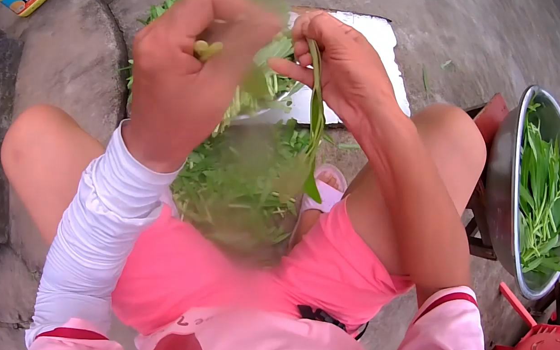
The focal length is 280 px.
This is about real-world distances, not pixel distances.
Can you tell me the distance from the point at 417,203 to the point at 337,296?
20.3cm

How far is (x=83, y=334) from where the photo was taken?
153 mm

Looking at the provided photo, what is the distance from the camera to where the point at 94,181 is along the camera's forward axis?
17.2cm

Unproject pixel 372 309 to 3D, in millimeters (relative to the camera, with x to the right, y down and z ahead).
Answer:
(145, 197, 365)

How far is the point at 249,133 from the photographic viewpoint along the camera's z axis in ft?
2.03

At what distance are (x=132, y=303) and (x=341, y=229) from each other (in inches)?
11.69

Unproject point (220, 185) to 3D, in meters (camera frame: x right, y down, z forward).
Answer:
(-0.127, 0.021, 0.585)

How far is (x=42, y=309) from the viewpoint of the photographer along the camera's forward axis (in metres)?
0.15

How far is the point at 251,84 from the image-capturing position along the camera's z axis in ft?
1.62

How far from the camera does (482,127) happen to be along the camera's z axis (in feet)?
1.36

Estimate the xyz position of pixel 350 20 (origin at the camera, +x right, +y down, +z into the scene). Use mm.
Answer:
(200, -415, 643)

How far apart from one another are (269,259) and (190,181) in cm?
25.5

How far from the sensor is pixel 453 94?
2.346 ft

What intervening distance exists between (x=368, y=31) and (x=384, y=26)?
0.205ft

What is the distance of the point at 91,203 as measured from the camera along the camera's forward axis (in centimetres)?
16.3

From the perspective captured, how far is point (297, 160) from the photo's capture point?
64.1 centimetres
